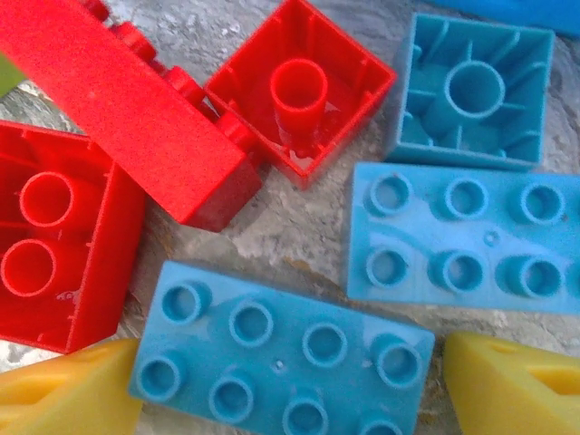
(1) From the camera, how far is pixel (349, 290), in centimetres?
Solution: 7.8 centimetres
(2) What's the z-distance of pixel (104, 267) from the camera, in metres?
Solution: 0.083 metres
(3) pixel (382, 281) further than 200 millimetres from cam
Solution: no
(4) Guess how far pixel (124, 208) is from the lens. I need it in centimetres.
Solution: 8.7 centimetres
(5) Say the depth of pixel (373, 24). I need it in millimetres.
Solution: 104 millimetres
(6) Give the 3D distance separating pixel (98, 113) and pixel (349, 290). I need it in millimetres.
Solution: 65 millimetres
